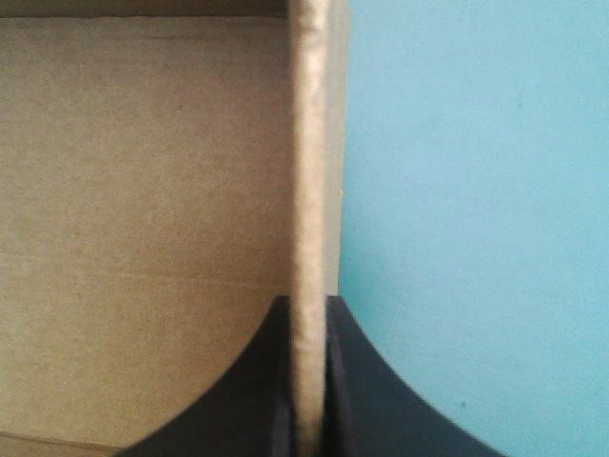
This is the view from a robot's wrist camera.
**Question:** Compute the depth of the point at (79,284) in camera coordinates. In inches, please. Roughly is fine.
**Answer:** I'd say 7 in.

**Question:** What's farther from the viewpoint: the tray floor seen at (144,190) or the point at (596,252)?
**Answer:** I'd go with the point at (596,252).

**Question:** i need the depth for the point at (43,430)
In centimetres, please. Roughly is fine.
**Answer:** 18 cm or so.

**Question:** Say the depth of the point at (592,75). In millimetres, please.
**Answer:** I'd say 263 mm.

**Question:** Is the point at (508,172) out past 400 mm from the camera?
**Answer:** no

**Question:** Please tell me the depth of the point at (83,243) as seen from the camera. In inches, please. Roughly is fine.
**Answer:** It's roughly 7 in from the lens.

